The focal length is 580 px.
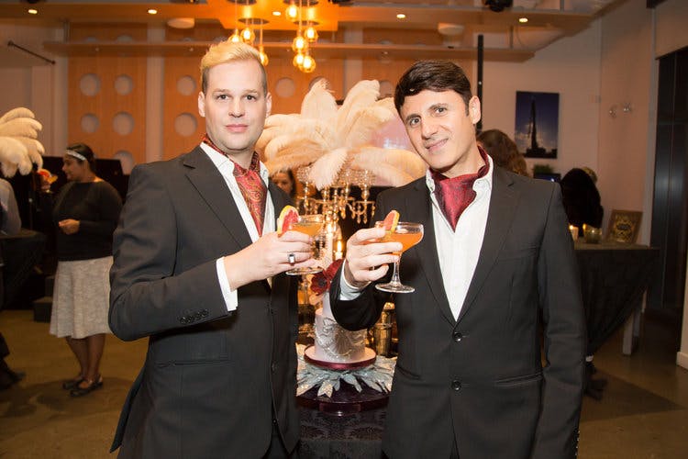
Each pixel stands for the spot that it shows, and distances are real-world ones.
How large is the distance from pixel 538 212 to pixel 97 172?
8442 mm

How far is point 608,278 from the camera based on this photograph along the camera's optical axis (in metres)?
5.04

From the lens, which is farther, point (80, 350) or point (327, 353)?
point (80, 350)

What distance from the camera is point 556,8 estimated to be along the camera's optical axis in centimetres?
814

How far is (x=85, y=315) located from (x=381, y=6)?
5.48m

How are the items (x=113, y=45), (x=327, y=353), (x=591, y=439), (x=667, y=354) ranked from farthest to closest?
1. (x=113, y=45)
2. (x=667, y=354)
3. (x=591, y=439)
4. (x=327, y=353)

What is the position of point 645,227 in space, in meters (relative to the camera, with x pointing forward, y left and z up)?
(8.38, -4.34, 0.03)

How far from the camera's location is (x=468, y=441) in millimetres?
1555

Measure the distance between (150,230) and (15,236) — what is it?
4.19 metres

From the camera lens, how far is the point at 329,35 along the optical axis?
33.2ft

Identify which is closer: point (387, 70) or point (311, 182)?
point (311, 182)

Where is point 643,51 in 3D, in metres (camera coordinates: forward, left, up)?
(8.51, -4.38, 2.60)

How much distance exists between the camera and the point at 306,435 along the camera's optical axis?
193 centimetres

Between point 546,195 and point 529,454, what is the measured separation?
72 cm

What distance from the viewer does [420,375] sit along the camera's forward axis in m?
1.61

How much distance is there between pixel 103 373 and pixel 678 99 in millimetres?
7844

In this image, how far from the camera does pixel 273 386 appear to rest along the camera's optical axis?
5.40 ft

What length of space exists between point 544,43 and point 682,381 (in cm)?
616

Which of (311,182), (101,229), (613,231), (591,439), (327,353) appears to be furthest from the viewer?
(613,231)

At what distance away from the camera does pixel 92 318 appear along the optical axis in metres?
4.66

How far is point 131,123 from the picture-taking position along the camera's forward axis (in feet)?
34.2

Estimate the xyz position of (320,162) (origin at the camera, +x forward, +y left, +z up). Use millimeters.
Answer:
(2566, 103, 293)

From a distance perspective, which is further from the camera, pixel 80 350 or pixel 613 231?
pixel 613 231
